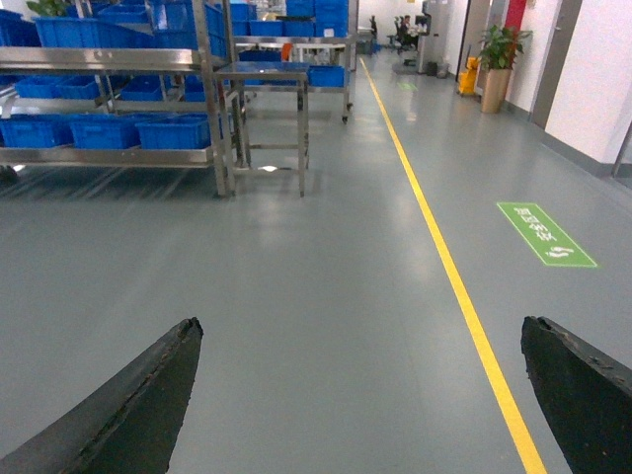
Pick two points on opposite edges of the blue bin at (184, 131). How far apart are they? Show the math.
Physical size ≈ 40.5 cm
Edges: (139, 131), (209, 131)
Size in the image = 209 - 139 = 70 px
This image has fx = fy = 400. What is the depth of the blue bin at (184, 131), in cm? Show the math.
Depth = focal length × physical size / size in the image = 400 × 40.5 / 70 = 231.4 cm
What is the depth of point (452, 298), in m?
1.718
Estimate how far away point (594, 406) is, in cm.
7.7
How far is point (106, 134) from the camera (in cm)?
236.0
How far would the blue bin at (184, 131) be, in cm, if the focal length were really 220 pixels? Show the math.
Depth = focal length × physical size / size in the image = 220 × 40.5 / 70 = 127.3 cm
